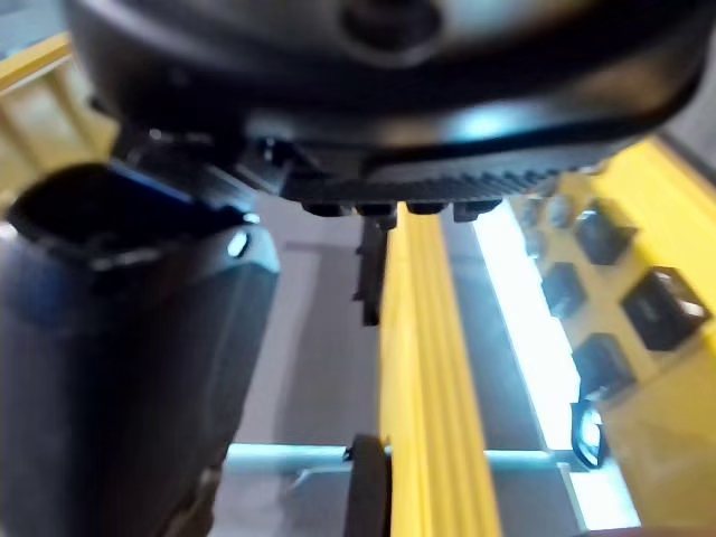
**Question:** Next, the distance between the point at (324, 162) and the point at (578, 120). I need it in cm.
**Answer:** 3.9

**Question:** How far apart, point to point, are the point at (460, 364) and the point at (145, 497) in cm?
**Answer:** 20.8

**Question:** Camera distance of the point at (460, 364) in cm?
**Answer:** 24.0

